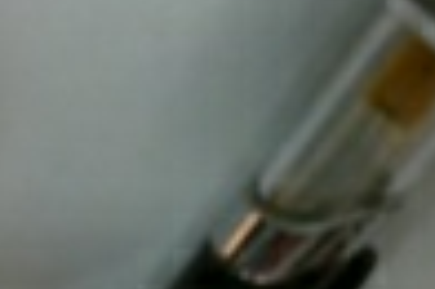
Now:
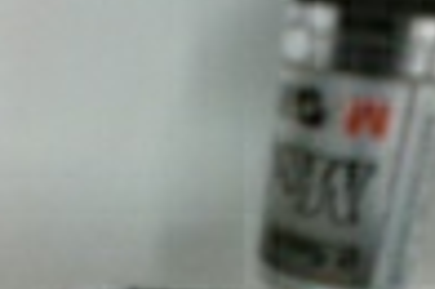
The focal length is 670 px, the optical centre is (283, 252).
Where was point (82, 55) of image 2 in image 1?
out of view
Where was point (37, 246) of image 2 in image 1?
out of view
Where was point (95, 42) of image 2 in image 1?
out of view
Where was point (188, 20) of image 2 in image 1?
out of view
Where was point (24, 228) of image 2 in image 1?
out of view
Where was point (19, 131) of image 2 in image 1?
out of view
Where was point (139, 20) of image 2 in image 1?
out of view
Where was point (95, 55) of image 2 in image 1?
out of view
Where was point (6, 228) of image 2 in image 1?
out of view
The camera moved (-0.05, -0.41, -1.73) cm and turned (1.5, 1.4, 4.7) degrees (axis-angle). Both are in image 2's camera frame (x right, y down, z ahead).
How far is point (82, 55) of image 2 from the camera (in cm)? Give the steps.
In image 1: out of view, so can't triangulate
Estimated depth ≈ 7.3 cm
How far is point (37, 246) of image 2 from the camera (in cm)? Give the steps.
In image 1: out of view, so can't triangulate
Estimated depth ≈ 8.4 cm
